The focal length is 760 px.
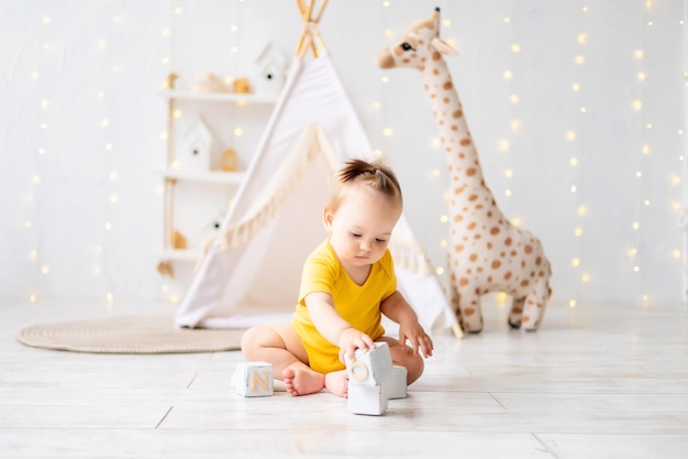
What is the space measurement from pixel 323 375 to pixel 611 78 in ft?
8.55

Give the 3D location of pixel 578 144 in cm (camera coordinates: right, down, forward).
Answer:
(110, -40, 357)

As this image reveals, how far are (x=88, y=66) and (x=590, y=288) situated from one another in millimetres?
2547

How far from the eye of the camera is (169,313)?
299 cm

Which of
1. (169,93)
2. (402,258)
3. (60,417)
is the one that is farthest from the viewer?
(169,93)

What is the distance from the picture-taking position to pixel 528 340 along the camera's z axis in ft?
7.78

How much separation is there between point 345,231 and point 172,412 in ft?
1.53

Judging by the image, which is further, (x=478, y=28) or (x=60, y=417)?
(x=478, y=28)

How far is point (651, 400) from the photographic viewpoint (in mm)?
1486

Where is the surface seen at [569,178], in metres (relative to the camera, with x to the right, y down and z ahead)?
(1.06, -0.24, 3.57)

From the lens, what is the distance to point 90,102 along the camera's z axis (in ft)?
11.5

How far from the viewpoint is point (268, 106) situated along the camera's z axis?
3.48m

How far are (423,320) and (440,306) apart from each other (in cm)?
7

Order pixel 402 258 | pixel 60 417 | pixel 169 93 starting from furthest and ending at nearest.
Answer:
pixel 169 93 > pixel 402 258 > pixel 60 417

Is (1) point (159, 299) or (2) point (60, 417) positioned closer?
(2) point (60, 417)

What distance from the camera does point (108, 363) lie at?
183 cm

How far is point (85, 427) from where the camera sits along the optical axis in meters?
1.21

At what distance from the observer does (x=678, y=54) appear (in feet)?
11.7

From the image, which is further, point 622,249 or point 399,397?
point 622,249

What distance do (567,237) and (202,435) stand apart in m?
2.72

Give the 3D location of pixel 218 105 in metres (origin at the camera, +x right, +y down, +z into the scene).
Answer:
(-0.57, -0.57, 3.48)

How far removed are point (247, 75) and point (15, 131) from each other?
1090mm

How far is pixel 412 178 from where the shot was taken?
139 inches
